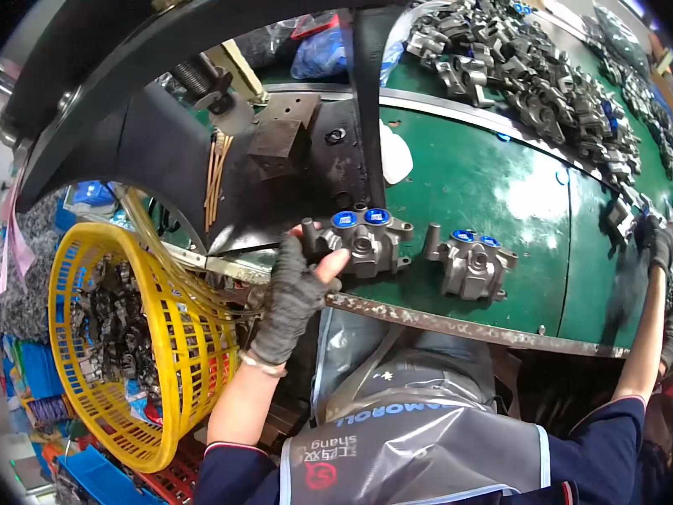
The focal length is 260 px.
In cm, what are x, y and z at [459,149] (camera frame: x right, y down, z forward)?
(16.8, -14.3, 30.6)

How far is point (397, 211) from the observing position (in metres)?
0.311

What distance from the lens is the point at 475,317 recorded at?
276 millimetres

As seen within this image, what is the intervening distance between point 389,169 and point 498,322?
0.762 feet

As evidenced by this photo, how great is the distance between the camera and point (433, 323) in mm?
280

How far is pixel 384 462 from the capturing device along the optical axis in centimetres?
15.5

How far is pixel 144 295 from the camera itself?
277 mm

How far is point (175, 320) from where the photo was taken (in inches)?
13.14

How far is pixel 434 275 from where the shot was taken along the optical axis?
29.0 centimetres

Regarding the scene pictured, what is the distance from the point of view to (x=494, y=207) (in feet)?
0.948

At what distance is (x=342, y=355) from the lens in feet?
1.428

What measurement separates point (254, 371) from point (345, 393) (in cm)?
16.8

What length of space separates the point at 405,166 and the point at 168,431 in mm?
484

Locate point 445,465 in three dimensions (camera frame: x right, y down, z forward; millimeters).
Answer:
(86, 165, 136)

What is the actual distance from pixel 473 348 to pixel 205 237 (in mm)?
505

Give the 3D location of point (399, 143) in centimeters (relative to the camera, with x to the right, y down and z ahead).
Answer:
(7.2, -12.6, 27.4)

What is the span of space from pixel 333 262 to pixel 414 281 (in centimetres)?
11.0

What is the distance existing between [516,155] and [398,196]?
0.664 ft
